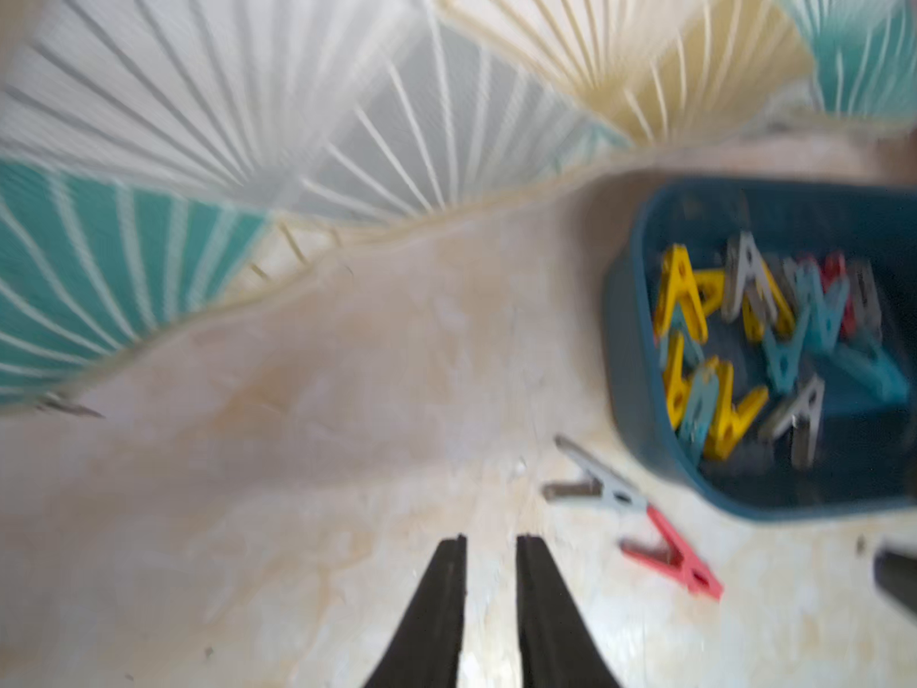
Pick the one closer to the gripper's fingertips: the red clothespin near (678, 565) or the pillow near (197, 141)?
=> pillow
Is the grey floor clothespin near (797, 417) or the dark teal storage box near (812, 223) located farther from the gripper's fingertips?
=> dark teal storage box
